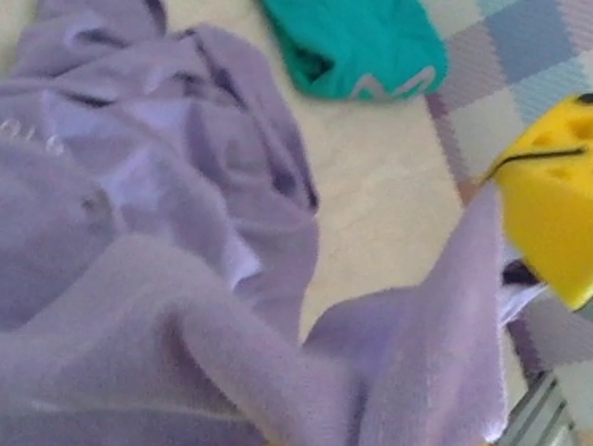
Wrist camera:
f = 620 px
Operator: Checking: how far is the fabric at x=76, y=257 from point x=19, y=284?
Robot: about 2.2 cm
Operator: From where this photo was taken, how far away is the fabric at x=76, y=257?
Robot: about 25.0 cm
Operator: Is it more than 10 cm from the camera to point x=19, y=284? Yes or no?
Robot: yes
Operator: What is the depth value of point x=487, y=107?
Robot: about 75.0 cm
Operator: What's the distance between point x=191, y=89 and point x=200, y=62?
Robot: about 2.1 cm
